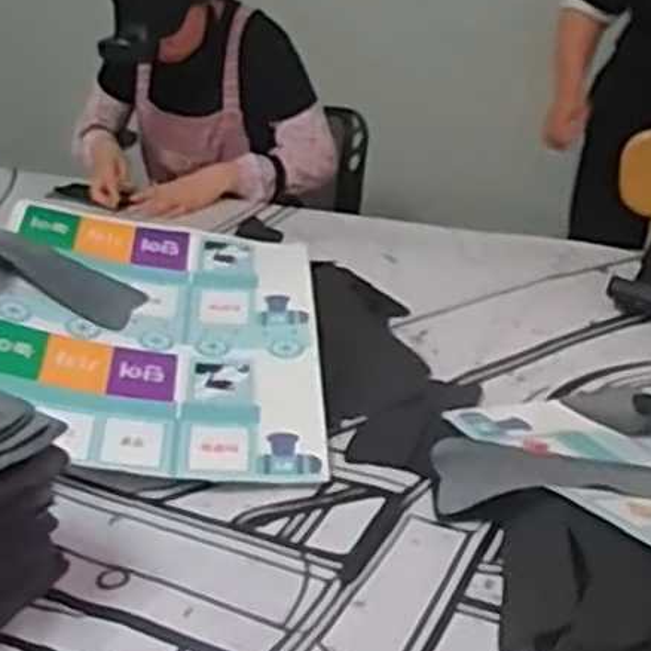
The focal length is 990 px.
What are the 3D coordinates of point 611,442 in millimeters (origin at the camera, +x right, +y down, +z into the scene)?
(287, 120, 1032)

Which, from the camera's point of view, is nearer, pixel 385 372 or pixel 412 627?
pixel 412 627

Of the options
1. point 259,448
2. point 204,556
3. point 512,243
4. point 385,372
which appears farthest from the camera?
point 512,243

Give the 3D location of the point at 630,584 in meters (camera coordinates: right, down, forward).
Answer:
(0.221, 0.190, 0.738)

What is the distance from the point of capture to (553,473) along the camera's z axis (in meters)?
0.923

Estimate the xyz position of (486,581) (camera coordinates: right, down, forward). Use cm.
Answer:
(13.6, 21.8, 84.3)

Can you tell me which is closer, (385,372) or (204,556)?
(204,556)

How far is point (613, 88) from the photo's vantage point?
2.255 m

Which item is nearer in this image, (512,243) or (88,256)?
(88,256)

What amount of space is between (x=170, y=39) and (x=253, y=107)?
0.239 m

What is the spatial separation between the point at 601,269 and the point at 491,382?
0.405 m

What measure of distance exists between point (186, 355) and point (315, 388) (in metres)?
0.157

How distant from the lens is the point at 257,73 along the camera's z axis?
6.357 feet

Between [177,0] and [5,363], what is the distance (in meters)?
0.927

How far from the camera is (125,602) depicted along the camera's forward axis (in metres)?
0.818

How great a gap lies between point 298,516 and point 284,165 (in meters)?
1.096

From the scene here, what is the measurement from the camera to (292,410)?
1.051 m

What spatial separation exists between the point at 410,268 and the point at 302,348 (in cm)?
43.4

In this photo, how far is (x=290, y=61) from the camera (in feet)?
6.379

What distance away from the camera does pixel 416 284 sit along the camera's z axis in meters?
1.479

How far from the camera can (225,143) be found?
1957 mm

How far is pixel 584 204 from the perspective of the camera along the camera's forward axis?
237.7cm

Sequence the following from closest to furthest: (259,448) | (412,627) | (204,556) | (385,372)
(412,627) → (204,556) → (259,448) → (385,372)
